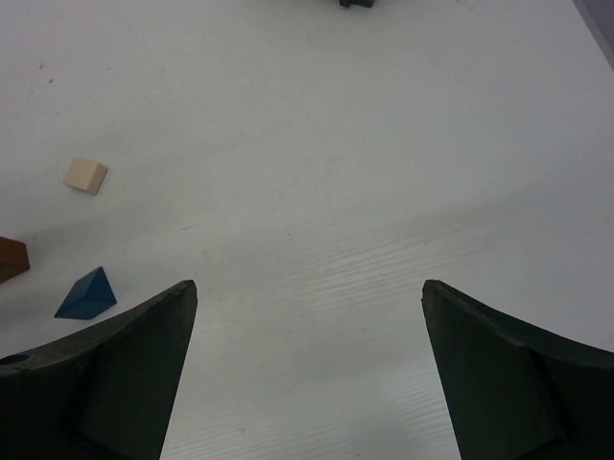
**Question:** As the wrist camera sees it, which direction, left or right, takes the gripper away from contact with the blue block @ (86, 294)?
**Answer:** right

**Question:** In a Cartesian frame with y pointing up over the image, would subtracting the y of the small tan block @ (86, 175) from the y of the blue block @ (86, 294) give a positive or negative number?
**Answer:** negative

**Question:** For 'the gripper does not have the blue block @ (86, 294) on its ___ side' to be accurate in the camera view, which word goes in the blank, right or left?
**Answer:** right

